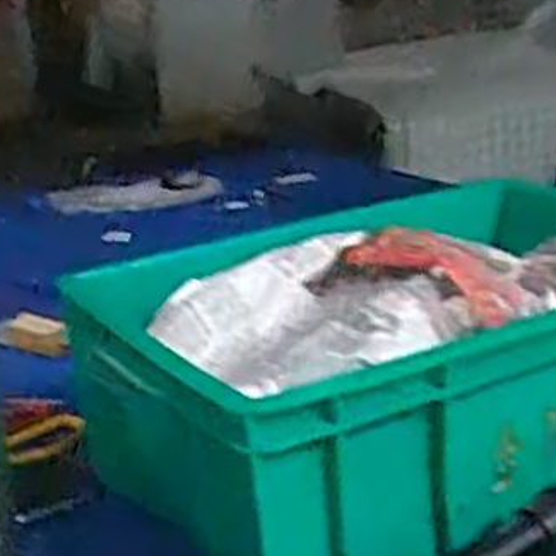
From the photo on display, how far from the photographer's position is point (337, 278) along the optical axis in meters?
0.777

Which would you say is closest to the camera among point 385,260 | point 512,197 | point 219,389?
point 219,389

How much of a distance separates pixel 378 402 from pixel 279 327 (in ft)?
0.675

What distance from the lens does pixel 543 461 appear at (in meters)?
0.637

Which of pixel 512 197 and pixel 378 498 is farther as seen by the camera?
pixel 512 197

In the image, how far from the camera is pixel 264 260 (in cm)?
79.9

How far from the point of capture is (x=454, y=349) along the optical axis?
58.2cm

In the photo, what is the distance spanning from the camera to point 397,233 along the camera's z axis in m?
0.788

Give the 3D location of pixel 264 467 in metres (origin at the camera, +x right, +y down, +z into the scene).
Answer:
(-0.007, 0.093, 0.548)

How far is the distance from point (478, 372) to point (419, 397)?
0.115ft

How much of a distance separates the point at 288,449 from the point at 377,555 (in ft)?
0.301

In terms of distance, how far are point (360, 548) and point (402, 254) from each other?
242 mm

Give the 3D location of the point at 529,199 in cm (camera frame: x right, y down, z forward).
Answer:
(19.5, -6.1, 86.6)

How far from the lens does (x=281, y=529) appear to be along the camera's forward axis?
564 millimetres

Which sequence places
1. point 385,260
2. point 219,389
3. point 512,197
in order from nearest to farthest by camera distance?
point 219,389
point 385,260
point 512,197

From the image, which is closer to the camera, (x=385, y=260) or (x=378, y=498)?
(x=378, y=498)

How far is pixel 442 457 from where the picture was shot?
60.5 cm

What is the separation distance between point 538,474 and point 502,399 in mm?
60

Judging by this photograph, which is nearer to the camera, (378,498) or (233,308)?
(378,498)

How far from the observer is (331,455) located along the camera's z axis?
0.565m

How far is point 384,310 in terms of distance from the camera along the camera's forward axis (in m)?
0.656

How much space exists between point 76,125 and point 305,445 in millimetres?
572

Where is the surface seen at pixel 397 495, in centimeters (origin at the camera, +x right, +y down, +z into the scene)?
(6.4, 11.6, 59.7)
